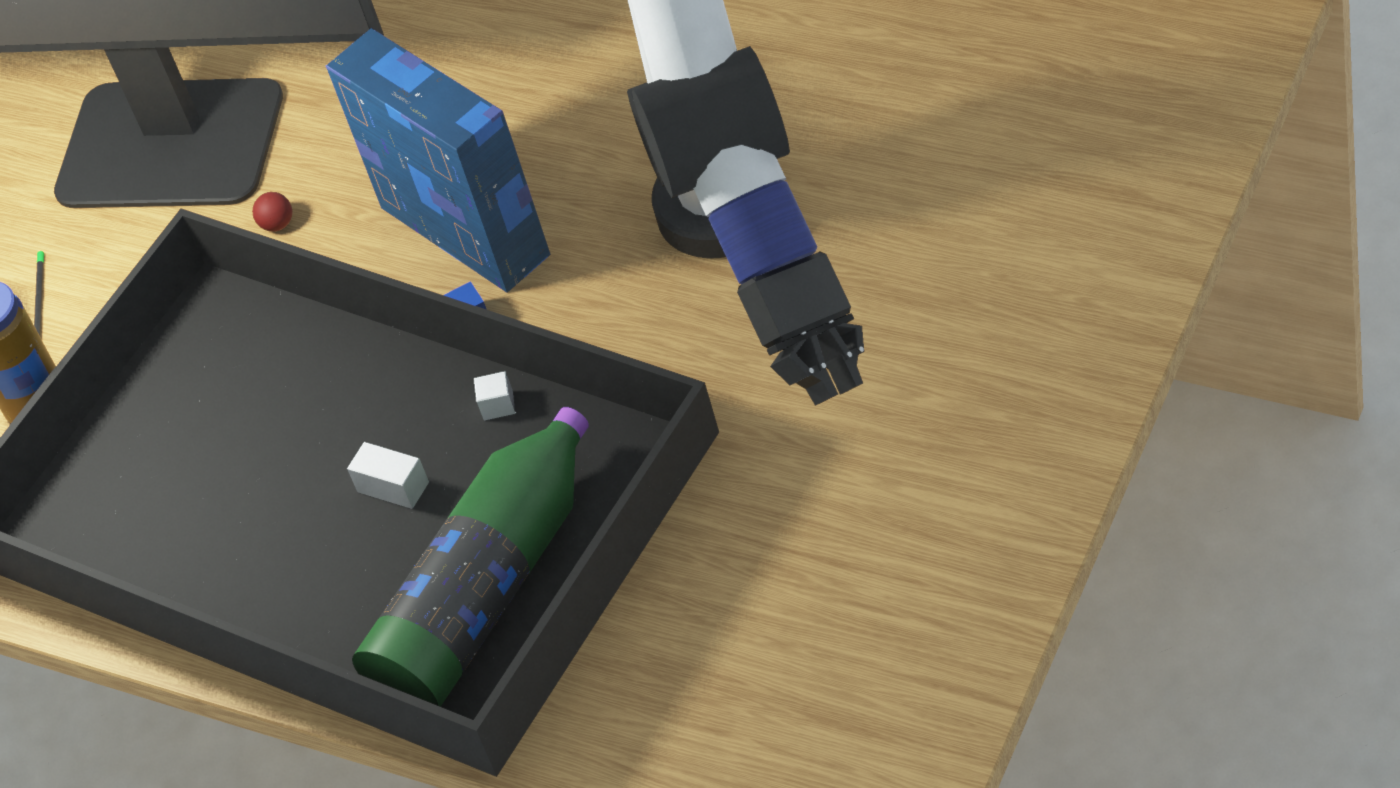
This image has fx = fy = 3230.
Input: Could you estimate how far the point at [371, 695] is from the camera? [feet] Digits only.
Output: 9.1
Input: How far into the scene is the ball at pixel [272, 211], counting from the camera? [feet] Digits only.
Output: 10.5
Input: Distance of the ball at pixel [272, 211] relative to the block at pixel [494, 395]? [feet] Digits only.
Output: 1.2
